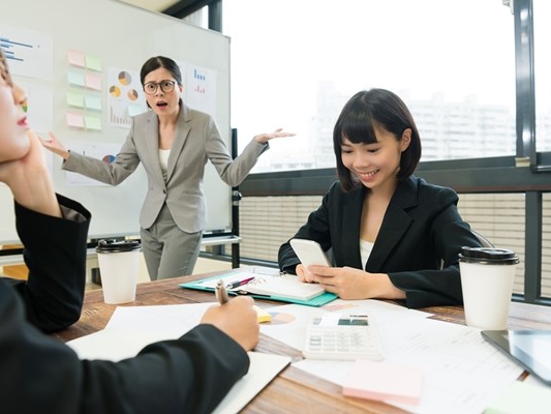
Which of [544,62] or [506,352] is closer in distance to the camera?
[506,352]

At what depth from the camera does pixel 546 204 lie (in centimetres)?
190

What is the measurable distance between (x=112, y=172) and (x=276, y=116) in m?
1.41

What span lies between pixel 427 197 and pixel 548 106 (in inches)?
41.8

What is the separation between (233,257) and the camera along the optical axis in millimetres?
2821

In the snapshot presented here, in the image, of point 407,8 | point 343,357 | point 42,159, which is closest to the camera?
point 343,357

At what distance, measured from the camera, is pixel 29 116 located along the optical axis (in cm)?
189

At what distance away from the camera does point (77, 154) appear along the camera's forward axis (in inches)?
77.4

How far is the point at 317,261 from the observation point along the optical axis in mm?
1130

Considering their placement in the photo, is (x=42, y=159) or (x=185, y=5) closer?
(x=42, y=159)

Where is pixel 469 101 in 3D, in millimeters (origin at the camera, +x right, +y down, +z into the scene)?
(991, -535, 2141)

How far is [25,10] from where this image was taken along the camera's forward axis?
6.12 feet

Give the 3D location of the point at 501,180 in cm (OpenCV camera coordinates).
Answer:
(106, -12, 196)

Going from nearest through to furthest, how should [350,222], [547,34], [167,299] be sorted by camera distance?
[167,299] → [350,222] → [547,34]

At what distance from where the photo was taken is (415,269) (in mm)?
1310

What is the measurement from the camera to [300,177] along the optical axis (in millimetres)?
2832

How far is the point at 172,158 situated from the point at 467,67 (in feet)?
5.14

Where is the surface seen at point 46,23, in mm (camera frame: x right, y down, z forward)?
(-1086, -868, 1942)

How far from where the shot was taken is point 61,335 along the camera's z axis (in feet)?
2.47

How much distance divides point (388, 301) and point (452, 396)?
50 centimetres

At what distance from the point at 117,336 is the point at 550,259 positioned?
1951mm

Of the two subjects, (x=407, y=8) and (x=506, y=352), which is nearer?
(x=506, y=352)

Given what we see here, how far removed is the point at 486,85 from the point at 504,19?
307 millimetres
